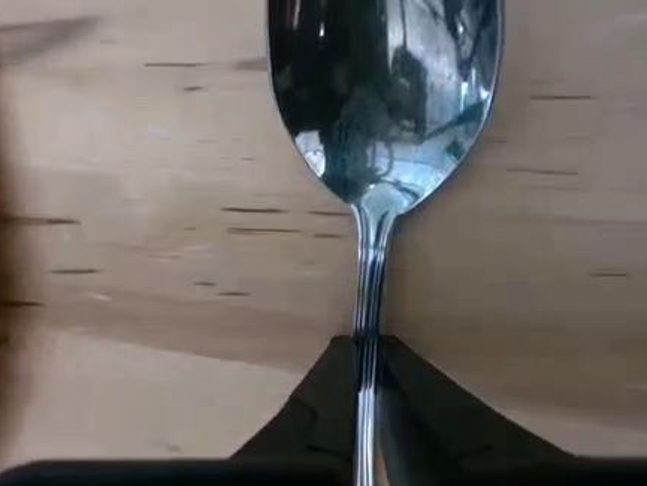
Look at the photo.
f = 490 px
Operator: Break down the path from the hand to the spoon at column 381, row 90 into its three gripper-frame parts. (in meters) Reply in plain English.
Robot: Reaching the spoon at column 381, row 90 means the fingers travel 0.001 m to the right, 0.056 m up and 0.004 m back.
